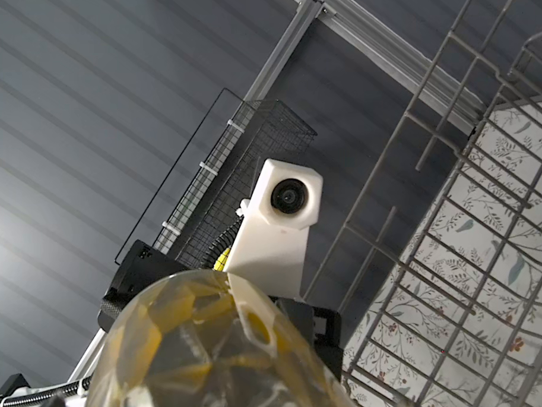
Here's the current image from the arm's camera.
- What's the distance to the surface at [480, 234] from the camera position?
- 611 millimetres from the camera.
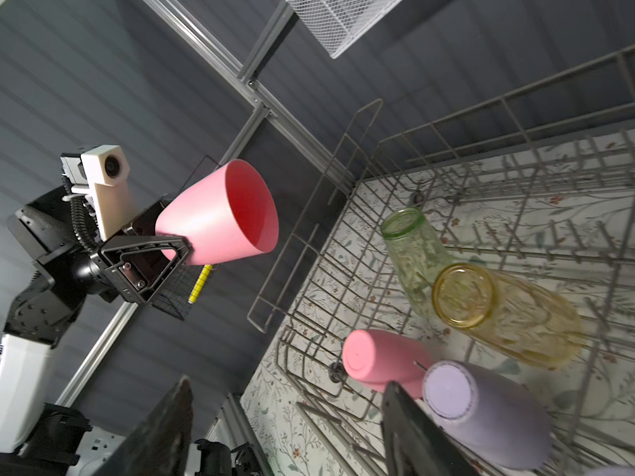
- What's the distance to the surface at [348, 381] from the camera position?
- 554 millimetres from the camera.
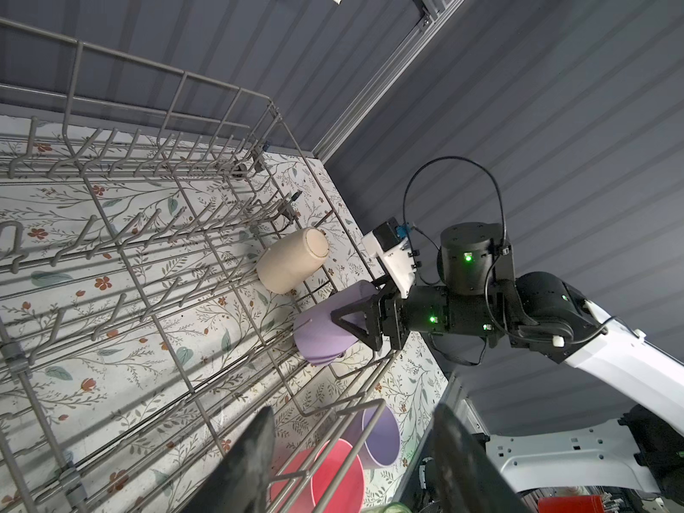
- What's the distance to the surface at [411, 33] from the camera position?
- 689 millimetres from the camera.
